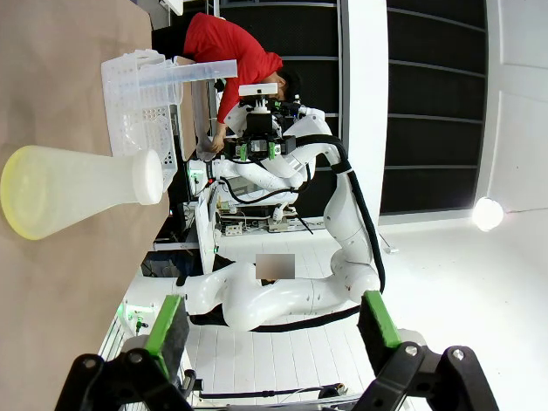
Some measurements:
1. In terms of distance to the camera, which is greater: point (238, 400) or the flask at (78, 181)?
point (238, 400)
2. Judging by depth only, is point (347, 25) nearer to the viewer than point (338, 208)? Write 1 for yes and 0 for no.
0
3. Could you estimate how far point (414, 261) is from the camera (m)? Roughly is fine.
4.0
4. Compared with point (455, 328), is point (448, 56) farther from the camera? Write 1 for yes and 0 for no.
1
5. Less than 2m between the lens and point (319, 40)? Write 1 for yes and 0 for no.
0
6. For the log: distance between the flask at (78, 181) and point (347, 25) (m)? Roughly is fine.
4.5
